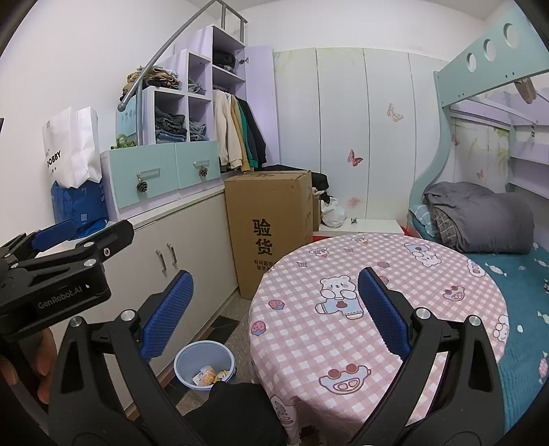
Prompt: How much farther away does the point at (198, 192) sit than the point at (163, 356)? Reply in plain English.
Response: Along the optical axis, the point at (198, 192) is offset behind the point at (163, 356) by 43.2 centimeters.

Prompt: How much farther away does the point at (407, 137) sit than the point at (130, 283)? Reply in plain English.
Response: Along the optical axis, the point at (407, 137) is offset behind the point at (130, 283) by 73.5 centimeters.

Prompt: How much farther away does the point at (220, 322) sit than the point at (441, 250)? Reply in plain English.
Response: Along the optical axis, the point at (220, 322) is offset behind the point at (441, 250) by 69.1 centimeters.

